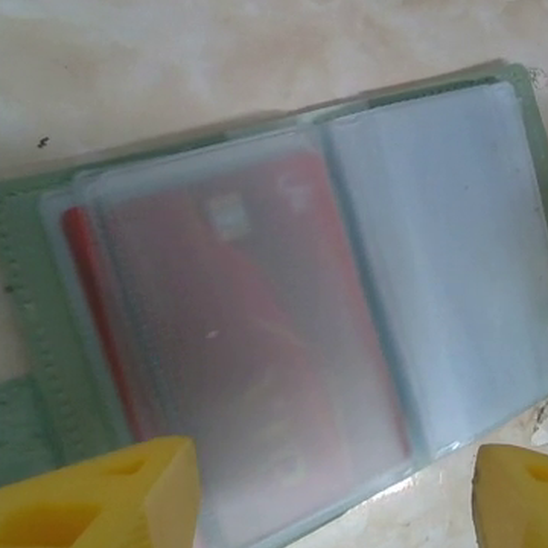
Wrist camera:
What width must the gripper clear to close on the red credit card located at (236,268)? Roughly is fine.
Roughly 0.06 m.
